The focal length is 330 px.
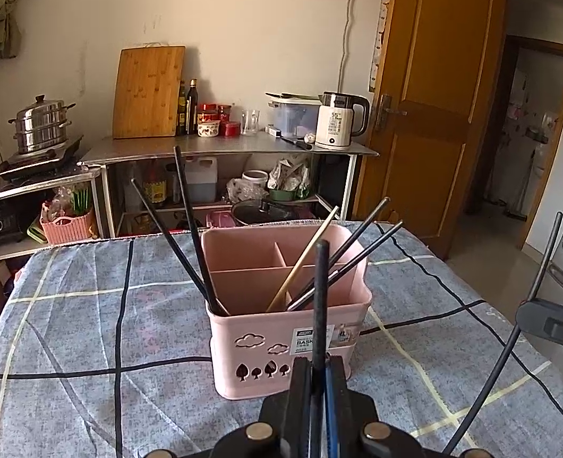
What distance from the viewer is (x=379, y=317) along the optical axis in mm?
419

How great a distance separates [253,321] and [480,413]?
27.5 cm

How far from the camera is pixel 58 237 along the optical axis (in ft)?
3.511

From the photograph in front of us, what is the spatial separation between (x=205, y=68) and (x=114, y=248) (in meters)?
1.224

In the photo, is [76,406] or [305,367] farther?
[76,406]

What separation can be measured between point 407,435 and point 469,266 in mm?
2380

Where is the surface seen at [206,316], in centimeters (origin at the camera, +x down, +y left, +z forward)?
(10.7, 9.5, 39.3)

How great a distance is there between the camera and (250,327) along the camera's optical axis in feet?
0.856

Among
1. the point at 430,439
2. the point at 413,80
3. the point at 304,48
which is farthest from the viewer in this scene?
the point at 304,48

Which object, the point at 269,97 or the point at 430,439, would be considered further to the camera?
the point at 269,97

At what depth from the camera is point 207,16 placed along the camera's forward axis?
131.1 cm

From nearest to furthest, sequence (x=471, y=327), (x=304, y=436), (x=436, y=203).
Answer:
(x=304, y=436) → (x=471, y=327) → (x=436, y=203)

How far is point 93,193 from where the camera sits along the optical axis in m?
1.067

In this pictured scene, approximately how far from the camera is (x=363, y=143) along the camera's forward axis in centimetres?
145.4

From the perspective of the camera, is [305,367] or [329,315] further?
[329,315]

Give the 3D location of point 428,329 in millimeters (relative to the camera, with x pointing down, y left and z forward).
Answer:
(135, -202, 402)

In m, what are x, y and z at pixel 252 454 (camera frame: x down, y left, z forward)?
(0.054, 0.008, 0.066)

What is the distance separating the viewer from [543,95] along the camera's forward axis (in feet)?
8.196

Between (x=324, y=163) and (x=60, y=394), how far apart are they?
63.51 inches

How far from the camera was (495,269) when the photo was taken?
2.047 metres

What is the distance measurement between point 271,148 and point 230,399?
109.6cm

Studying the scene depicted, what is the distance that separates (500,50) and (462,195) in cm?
98.0

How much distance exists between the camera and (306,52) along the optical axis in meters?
1.532
